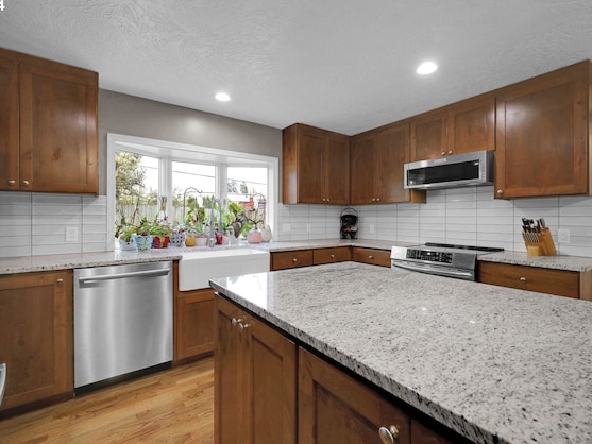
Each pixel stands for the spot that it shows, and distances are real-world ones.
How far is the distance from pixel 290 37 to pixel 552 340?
1.93 m

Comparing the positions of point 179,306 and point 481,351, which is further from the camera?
point 179,306

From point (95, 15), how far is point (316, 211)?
9.68 ft

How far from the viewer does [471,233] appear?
308cm

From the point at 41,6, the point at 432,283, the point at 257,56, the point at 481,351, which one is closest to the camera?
the point at 481,351

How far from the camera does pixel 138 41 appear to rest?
6.23 ft

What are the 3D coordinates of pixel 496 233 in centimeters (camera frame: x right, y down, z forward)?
(193, 11, 288)

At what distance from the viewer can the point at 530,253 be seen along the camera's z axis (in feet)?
8.01

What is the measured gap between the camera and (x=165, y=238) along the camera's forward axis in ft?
9.49

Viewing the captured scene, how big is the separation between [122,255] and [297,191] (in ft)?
6.28

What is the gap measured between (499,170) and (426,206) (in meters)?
0.97

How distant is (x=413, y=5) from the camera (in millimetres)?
1580

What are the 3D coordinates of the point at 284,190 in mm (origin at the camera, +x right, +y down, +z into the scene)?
(-143, -390, 3735)

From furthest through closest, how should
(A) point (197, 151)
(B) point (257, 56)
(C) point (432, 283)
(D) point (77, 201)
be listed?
(A) point (197, 151), (D) point (77, 201), (B) point (257, 56), (C) point (432, 283)

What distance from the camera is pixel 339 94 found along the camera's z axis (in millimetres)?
2710

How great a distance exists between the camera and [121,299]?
216cm

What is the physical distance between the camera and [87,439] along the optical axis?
166 centimetres

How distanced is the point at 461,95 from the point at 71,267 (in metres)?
3.38

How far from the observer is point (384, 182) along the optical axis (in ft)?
11.8

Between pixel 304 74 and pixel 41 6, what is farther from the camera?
pixel 304 74

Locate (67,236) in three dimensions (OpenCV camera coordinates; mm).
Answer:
(-1824, 114, 2405)

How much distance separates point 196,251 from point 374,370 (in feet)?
8.05

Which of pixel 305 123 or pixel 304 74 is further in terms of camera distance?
pixel 305 123
